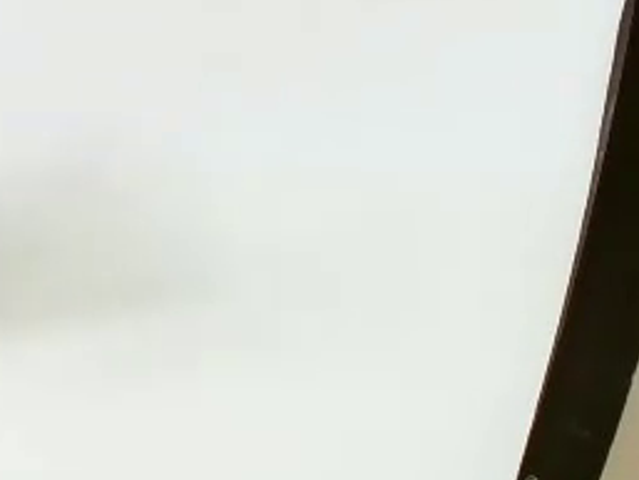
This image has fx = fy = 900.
From the camera's point of view, is pixel <128, 244> or pixel <341, 165> farther away?
Answer:
Pixel <341, 165>.
From the camera's point of view, is pixel <267, 448> or pixel <590, 167> farther away?
Answer:
Pixel <590, 167>.
From the camera's point of view, is pixel <505, 160> or pixel <63, 332> farther away?
Answer:
Pixel <505, 160>.
Estimate the camera's range to pixel <326, 217>. No need to be exact.
Answer:
About 234 millimeters.
Pixel <267, 448> and pixel <128, 244>: distance? No need to be exact.
Answer:
About 82 millimeters.
If you measured straight from pixel <63, 332> to pixel <505, 160> with a ruler, what would you get? No need to be exact.
Answer:
About 144 millimeters.
distance pixel <326, 217> and pixel <590, 167>
No need to be exact.
Answer:
About 113 millimeters.
